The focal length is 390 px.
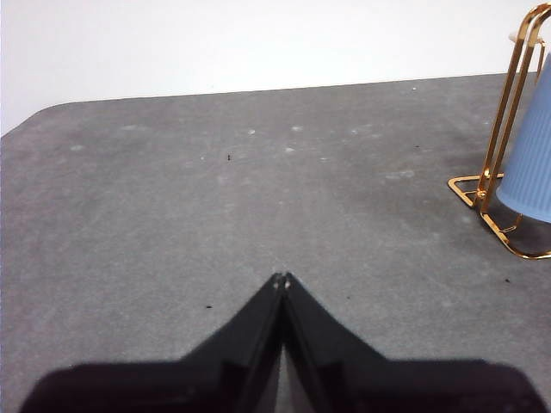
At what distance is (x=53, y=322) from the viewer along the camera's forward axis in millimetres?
282

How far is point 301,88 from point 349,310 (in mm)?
528

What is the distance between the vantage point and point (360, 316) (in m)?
0.272

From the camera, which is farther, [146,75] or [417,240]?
[146,75]

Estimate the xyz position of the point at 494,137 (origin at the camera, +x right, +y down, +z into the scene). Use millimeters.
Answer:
(175, -58, 324)

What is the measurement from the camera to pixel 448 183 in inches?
16.07

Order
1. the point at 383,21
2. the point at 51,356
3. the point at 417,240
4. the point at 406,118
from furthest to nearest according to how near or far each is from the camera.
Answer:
the point at 383,21 > the point at 406,118 > the point at 417,240 > the point at 51,356

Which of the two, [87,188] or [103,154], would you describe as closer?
[87,188]

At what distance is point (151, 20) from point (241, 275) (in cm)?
53.2

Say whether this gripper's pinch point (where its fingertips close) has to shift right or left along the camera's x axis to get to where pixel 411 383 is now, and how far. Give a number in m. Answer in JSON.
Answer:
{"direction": "right", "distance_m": 0.018}

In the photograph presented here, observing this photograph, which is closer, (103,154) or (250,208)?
(250,208)

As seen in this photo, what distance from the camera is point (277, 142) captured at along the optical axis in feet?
1.713

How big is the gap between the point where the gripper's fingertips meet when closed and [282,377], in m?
0.129

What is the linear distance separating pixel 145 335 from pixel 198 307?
1.56 inches

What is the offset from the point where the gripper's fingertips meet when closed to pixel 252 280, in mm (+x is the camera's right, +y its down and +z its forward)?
(-23, 31, 174)

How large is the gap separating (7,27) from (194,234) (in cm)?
57.1

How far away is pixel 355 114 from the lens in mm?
593

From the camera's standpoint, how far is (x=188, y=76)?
0.703m

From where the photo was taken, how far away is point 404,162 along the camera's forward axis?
45.6 cm

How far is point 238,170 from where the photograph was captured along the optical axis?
46.1 cm

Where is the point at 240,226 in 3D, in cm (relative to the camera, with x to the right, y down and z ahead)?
(-3.9, 1.9, 36.7)

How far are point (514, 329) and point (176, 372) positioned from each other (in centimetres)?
26.7

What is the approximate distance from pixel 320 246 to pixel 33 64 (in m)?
0.642

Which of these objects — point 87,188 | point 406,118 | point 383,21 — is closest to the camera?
point 87,188

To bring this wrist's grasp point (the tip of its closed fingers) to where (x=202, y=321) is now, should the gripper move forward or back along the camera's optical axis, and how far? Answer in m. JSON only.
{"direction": "forward", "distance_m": 0.142}

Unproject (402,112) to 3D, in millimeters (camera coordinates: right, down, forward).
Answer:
(181, -143, 589)

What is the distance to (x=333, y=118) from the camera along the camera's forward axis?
58.4 cm
